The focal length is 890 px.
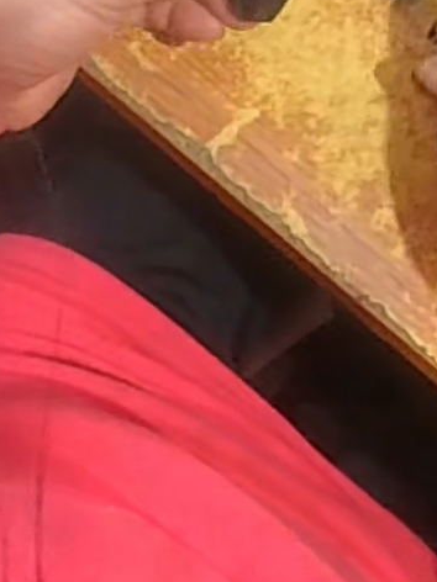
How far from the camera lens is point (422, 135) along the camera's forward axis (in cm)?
37.9

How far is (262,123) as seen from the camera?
1.197ft

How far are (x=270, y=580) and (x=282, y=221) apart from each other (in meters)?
0.14

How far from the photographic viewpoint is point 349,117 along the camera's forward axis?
1.223 ft

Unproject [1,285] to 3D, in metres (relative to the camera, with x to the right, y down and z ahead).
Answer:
(-0.109, -0.003, 0.442)

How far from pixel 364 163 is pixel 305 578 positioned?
16.7 cm

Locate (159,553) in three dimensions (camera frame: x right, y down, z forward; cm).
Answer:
(-1.8, 7.9, 27.5)

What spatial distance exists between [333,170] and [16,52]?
0.492 ft

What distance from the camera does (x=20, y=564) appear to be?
24.3cm

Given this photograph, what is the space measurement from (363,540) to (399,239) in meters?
0.14

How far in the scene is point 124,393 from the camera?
40.0 centimetres

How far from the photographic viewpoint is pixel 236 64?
363 millimetres

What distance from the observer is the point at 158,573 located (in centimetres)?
26.5

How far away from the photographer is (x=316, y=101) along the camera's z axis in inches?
14.53

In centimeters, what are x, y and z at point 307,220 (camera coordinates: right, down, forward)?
(3.6, -3.0, 37.0)

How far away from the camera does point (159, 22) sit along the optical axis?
0.34 meters
